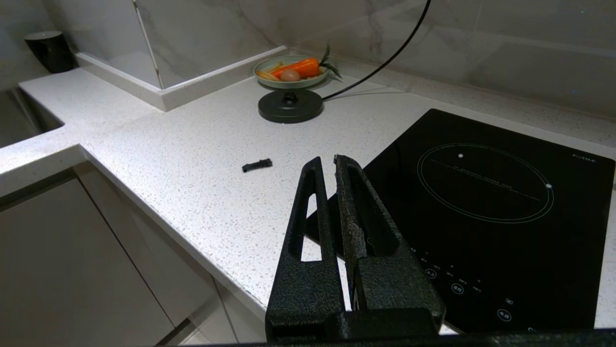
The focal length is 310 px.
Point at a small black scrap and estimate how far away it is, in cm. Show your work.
Location: (257, 165)
Endpoints: (241, 168), (271, 161)
Span in pixels = √((271 - 241)² + (168 - 161)²) = 31 px
Actual span ≈ 5.1 cm
Depth = focal length × actual span / span in pixels = 310 × 5.1 / 31 = 51.0 cm
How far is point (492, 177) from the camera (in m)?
0.475
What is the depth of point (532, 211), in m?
0.418
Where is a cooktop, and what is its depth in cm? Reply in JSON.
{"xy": [481, 217], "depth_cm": 41.2}
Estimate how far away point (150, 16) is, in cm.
59.8
